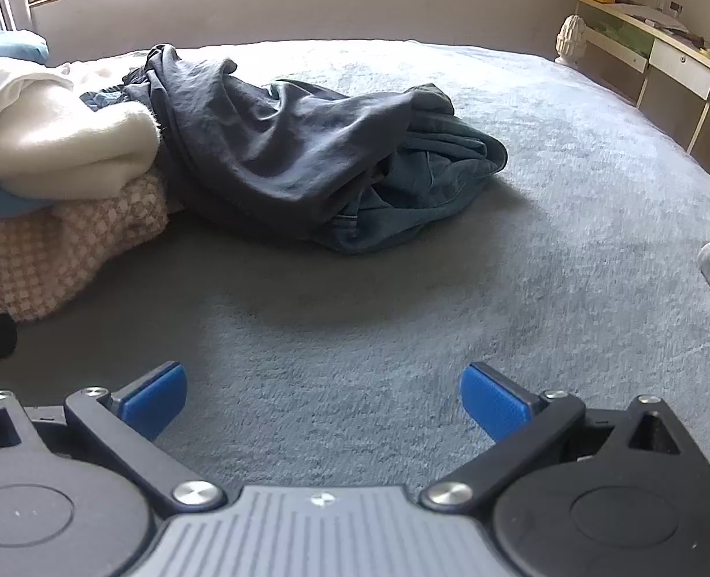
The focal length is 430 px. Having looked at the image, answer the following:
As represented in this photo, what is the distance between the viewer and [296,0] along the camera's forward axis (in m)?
1.32

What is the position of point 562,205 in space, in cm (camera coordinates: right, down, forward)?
(23.5, -9.2, 44.5)

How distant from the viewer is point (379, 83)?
659mm

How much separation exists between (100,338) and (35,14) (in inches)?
64.54

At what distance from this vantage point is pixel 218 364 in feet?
0.89

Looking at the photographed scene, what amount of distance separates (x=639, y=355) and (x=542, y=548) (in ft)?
1.12

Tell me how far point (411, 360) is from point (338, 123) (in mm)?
205

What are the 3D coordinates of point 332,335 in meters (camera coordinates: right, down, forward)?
(-0.015, 0.032, 0.296)

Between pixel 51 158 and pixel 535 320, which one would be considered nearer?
pixel 51 158

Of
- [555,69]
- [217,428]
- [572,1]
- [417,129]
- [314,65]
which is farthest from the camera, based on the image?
[572,1]

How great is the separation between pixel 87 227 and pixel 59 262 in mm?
36

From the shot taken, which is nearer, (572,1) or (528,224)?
(528,224)

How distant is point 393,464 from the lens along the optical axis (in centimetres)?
23.6

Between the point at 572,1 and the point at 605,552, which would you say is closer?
the point at 605,552

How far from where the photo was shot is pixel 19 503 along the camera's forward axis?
43mm

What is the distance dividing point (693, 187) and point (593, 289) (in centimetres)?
43.3

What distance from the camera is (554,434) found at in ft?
0.25

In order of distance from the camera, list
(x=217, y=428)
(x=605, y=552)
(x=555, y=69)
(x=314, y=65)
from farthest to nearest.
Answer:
1. (x=555, y=69)
2. (x=314, y=65)
3. (x=217, y=428)
4. (x=605, y=552)

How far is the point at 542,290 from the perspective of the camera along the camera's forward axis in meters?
0.35

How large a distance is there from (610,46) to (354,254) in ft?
5.03

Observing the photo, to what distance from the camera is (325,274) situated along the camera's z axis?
339 mm

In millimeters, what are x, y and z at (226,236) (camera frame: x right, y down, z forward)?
(-110, -44, 361)

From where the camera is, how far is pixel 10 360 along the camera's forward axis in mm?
253
